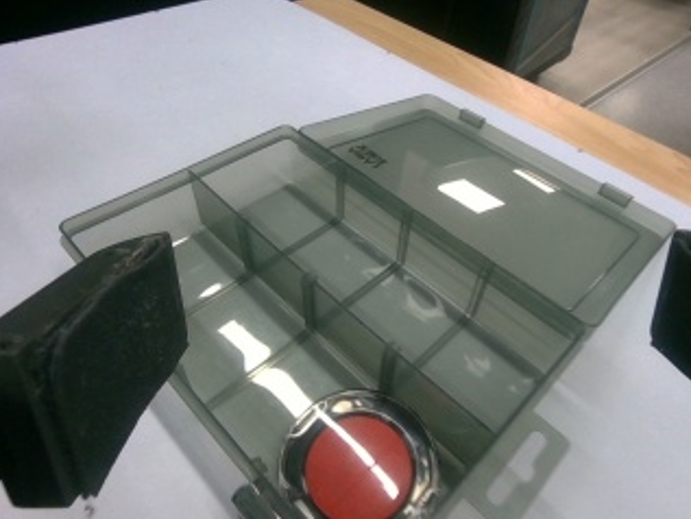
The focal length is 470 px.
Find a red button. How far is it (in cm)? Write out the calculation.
Pixel: (358, 461)
Edges: (306, 466), (410, 466)
Size in the image = 410 − 306 = 104 px
True size ≈ 4.0 cm
Depth = focal length × true size / size in the image = 470 × 4.0 / 104 = 18.1 cm
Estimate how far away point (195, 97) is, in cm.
37.0
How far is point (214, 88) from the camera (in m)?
0.380
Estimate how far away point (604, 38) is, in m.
2.392
